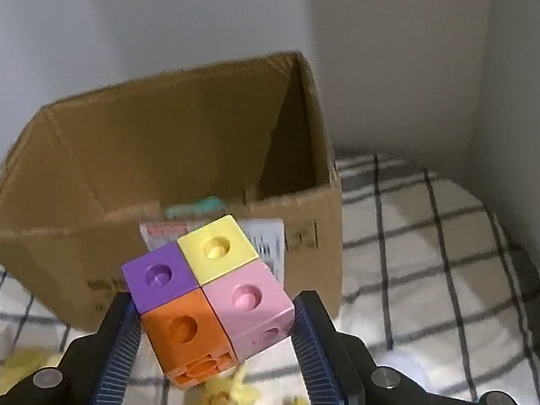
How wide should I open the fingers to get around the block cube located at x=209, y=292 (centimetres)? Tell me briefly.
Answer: 4.1 centimetres or so.
